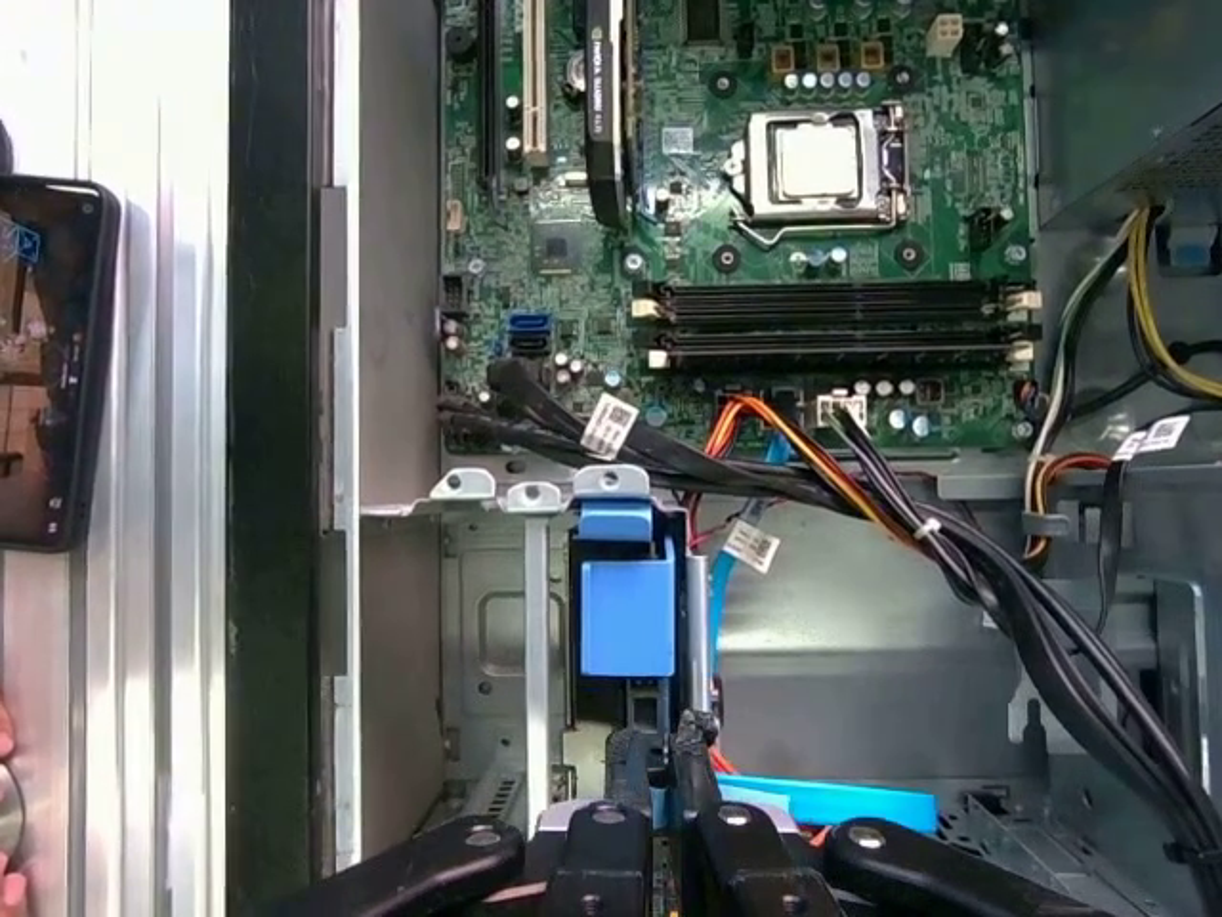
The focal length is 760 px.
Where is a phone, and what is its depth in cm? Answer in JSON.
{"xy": [48, 365], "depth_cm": 33.2}
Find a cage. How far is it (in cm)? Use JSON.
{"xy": [487, 633], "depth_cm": 32.5}
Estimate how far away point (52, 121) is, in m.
0.348
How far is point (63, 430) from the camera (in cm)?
33.1
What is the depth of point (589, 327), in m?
0.315
